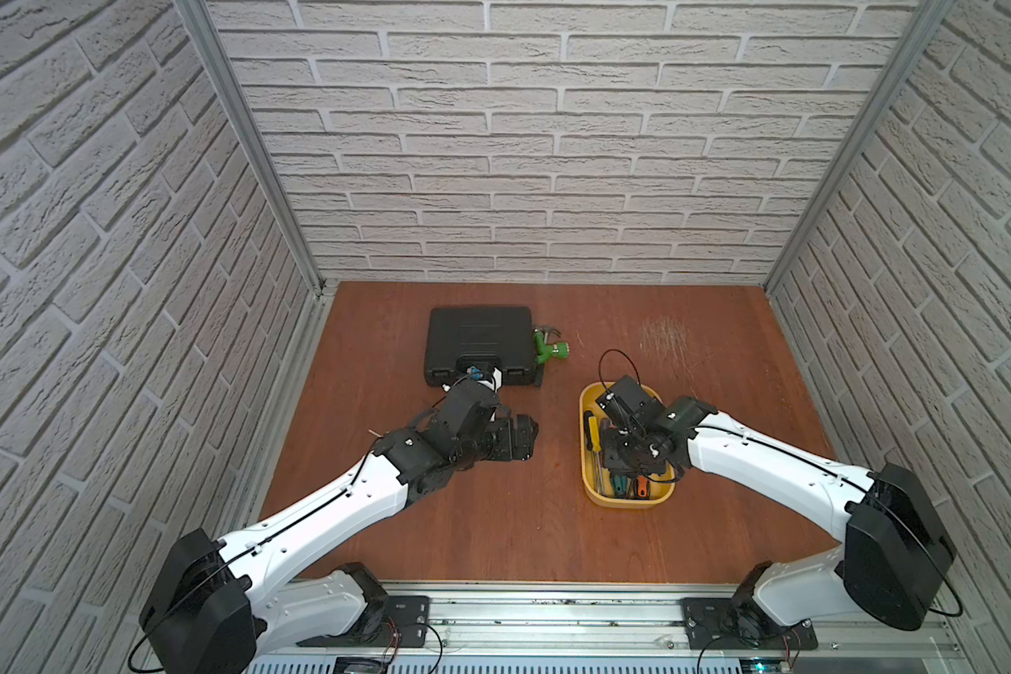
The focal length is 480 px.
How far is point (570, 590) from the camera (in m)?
0.799
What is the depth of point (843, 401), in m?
0.998
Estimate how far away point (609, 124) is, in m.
0.939
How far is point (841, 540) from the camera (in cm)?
46.4
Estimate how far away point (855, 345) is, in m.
0.957
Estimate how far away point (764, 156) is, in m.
0.998
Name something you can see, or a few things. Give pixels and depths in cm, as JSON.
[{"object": "green plastic nozzle tool", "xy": [545, 351], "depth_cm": 106.6}]
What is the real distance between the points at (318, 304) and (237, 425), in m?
0.388
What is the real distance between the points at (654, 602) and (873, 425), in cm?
53.8
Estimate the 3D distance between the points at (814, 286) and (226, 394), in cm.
127.0
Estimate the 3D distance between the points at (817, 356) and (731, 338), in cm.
18.5
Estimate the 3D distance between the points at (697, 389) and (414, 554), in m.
0.658
